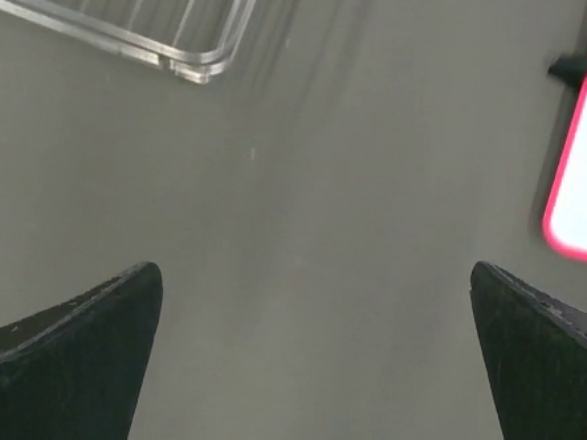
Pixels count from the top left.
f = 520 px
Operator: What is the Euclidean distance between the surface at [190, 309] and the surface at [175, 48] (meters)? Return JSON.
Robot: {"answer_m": 0.179}
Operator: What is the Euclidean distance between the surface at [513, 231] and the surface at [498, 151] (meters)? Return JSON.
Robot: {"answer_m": 0.063}
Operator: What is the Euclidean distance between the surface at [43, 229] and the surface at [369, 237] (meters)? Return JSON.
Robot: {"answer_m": 0.219}
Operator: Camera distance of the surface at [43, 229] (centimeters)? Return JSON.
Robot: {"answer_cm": 34.6}
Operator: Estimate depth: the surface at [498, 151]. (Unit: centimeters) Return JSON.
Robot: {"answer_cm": 39.7}
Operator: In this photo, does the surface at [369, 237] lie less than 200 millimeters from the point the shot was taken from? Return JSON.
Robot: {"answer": false}
